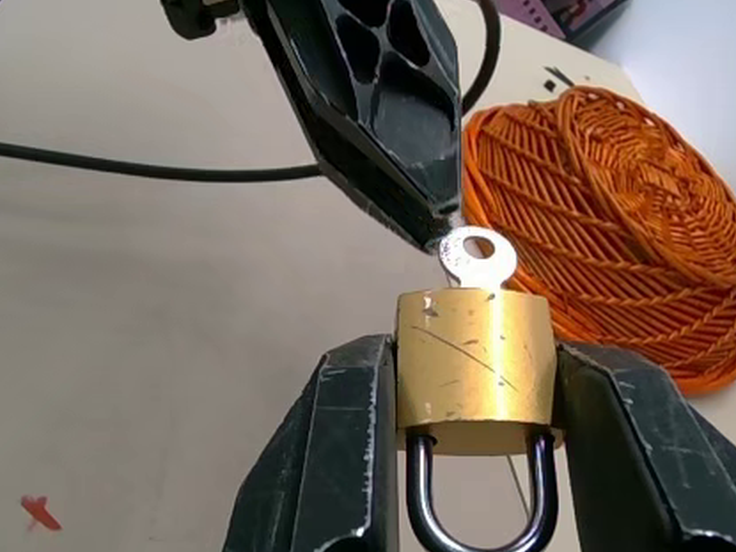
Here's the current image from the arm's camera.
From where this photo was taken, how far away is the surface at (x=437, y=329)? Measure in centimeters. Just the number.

10.1

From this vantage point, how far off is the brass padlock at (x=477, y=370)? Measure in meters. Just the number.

0.095

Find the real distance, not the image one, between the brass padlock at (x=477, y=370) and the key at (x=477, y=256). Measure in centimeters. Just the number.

2.6

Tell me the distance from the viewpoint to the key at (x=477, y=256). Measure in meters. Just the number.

0.115

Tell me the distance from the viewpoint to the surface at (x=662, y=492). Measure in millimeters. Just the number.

63

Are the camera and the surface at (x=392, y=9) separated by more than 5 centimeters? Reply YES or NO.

YES

